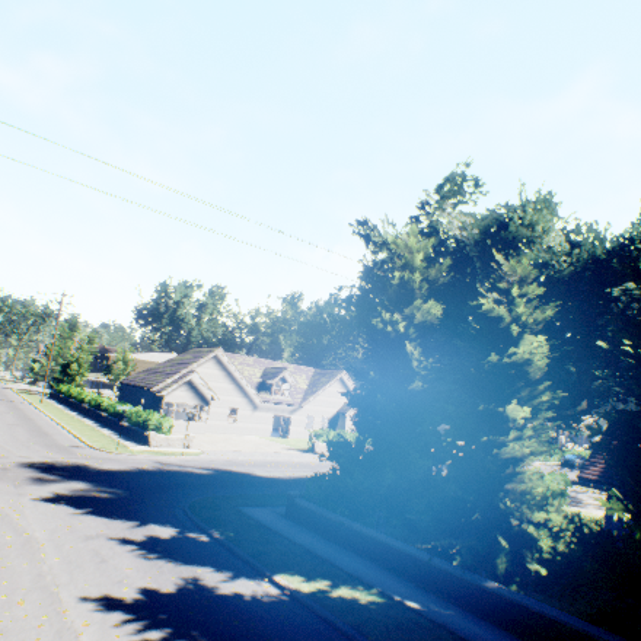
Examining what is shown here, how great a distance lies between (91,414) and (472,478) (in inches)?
1550

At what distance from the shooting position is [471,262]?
18.0 m

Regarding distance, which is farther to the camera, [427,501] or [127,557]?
[427,501]

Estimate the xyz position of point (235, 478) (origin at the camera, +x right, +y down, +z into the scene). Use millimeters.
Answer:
(-4203, 7957, 22959)

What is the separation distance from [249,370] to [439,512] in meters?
38.6

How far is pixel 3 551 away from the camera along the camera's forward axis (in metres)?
11.0

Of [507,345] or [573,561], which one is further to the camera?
[573,561]

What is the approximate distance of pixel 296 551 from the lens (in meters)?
13.1

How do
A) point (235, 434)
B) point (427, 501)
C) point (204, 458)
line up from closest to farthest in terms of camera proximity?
point (427, 501) → point (204, 458) → point (235, 434)

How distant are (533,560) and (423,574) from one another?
2.79 metres

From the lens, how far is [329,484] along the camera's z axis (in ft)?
48.3

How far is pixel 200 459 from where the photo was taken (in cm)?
2719

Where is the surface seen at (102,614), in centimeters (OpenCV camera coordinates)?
(-408, 555, 863)

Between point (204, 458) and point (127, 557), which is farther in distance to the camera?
point (204, 458)

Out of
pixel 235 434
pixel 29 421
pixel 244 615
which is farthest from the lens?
pixel 235 434

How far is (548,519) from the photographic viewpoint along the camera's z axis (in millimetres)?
11418

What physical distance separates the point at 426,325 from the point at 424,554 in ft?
23.6

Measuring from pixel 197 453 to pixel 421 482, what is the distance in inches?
707

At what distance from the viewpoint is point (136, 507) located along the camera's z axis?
15800mm

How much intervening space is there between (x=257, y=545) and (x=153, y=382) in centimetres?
3051

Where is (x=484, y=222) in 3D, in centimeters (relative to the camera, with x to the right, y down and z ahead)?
(647, -378, 1833)

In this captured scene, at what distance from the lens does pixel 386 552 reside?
1276 centimetres

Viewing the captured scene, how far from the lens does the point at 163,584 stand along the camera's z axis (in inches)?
400
